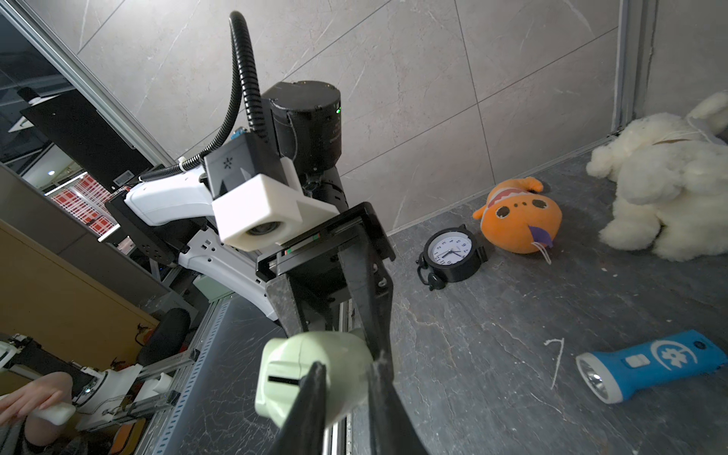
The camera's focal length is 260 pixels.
Q: Could you estimate how far the spot at 78,408 is from the camera? Report lengths in millimetres. Tell me briefly.
A: The spot at 78,408 sits 700 mm from the camera.
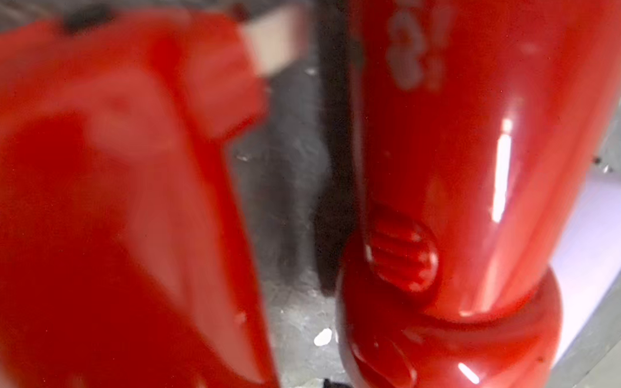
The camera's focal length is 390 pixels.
Q: Could you estimate how far the spot at 274,257 is from the camera? Report lengths in millimetres. Tell me briefly.
A: The spot at 274,257 sits 97 mm from the camera.
